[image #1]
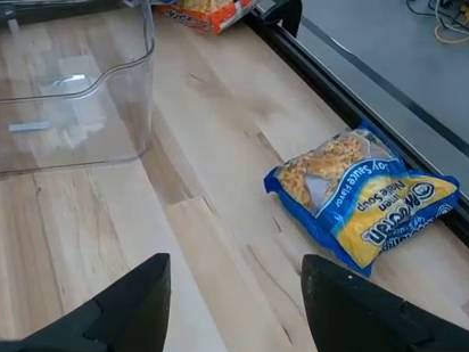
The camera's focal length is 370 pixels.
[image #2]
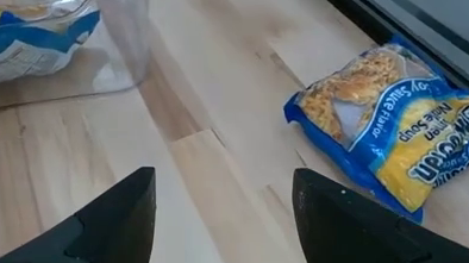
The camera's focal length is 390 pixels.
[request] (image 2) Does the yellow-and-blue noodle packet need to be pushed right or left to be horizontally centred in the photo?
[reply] left
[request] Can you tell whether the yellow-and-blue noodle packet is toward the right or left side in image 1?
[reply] right
